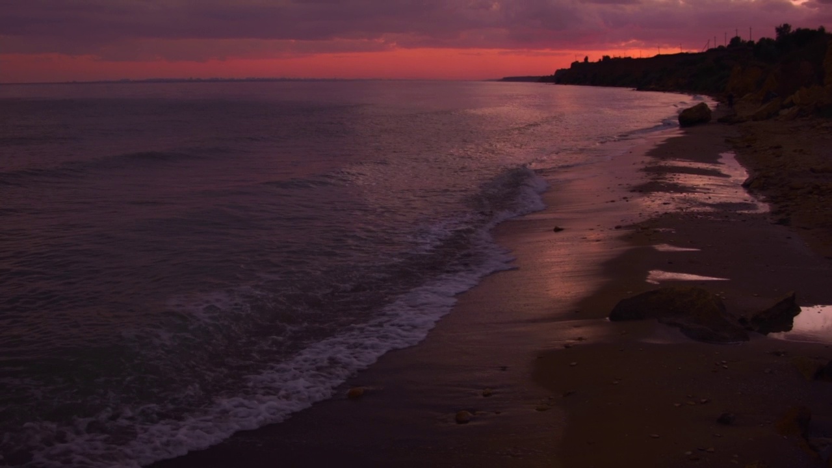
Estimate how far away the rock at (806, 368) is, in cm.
524.2
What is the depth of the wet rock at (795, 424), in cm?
433.2
